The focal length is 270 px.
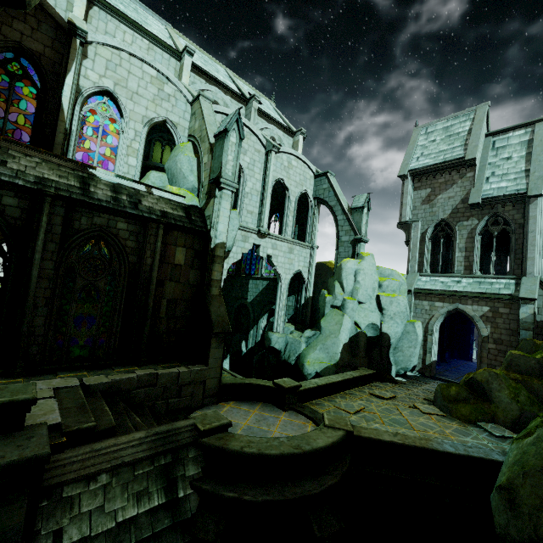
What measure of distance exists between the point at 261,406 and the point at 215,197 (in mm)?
9431

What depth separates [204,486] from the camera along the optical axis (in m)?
6.55

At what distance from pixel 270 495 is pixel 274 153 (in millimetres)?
19313

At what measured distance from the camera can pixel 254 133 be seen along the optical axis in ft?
63.4

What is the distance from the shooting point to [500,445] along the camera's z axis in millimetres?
10344

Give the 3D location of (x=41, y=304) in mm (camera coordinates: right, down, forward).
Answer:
(-7245, 1031, 8570)

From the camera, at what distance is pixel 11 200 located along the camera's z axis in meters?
8.21

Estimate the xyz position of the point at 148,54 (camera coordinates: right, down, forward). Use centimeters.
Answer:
(-794, -1405, 1759)

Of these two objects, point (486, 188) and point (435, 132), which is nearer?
point (486, 188)

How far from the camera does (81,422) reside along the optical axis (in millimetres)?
6133

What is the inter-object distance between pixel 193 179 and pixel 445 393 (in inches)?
664

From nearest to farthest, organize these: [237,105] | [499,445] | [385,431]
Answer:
[385,431] < [499,445] < [237,105]

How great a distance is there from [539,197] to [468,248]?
4647 millimetres

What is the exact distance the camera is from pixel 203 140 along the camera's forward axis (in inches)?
561

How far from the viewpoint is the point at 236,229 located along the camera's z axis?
56.2 ft

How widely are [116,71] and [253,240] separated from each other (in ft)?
37.8

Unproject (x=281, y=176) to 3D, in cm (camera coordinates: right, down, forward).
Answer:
(76, -746, 2122)

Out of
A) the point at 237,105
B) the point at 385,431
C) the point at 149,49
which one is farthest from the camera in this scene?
the point at 237,105

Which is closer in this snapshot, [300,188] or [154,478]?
[154,478]

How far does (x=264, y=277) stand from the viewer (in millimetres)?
27422

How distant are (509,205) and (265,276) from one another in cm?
1982

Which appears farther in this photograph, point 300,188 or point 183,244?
point 300,188

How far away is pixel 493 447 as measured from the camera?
1013cm
